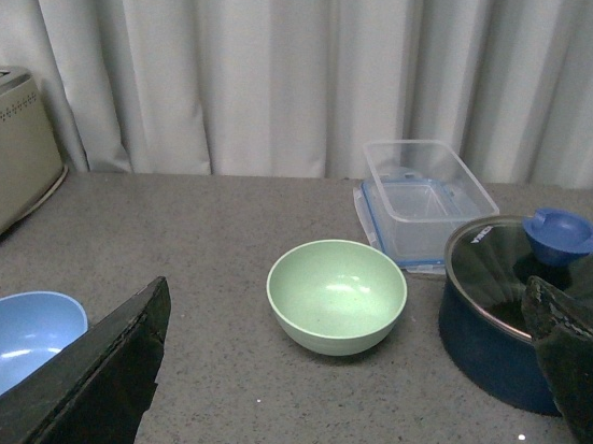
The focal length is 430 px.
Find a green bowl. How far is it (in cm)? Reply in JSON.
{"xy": [337, 292], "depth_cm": 46.0}
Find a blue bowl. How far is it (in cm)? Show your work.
Location: (562, 237)
Opposite edges: (532, 247), (586, 220)
Span in pixels = sqrt((586 - 532)^2 + (247 - 220)^2) = 60 px
Physical span: about 5.1 cm
Depth = focal length * physical span / span in pixels = 430 * 5.1 / 60 = 36.5 cm
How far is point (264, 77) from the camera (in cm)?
61.7
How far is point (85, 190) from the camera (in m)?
0.678
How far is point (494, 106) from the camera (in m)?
0.654
